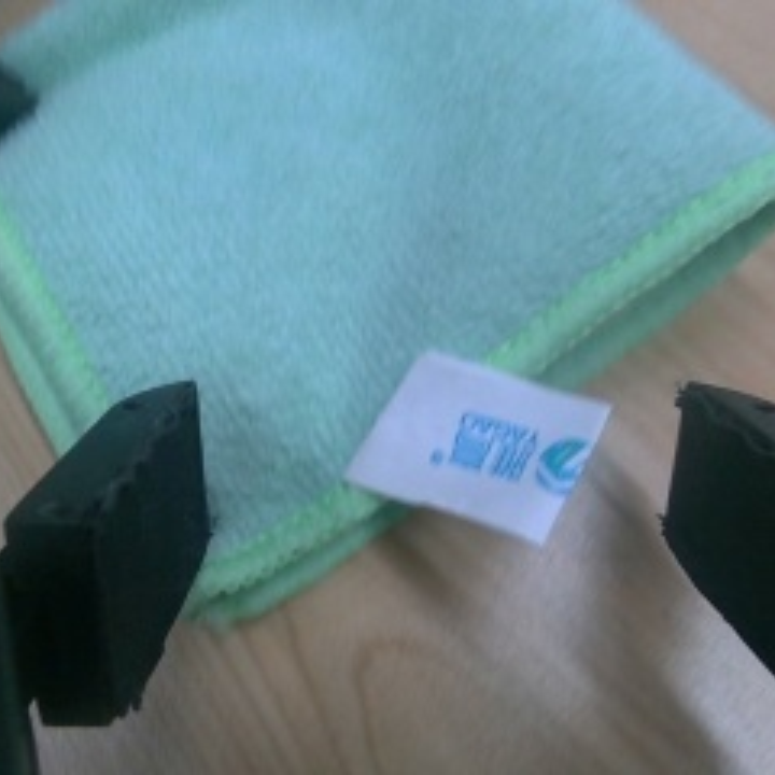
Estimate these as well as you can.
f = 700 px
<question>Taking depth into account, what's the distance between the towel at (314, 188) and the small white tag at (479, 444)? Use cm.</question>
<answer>about 6.1 centimetres</answer>
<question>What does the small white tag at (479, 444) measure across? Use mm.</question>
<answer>about 33 millimetres</answer>
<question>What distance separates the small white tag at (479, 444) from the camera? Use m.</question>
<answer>about 0.114 metres</answer>
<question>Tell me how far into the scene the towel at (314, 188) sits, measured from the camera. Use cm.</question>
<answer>about 13.8 centimetres</answer>
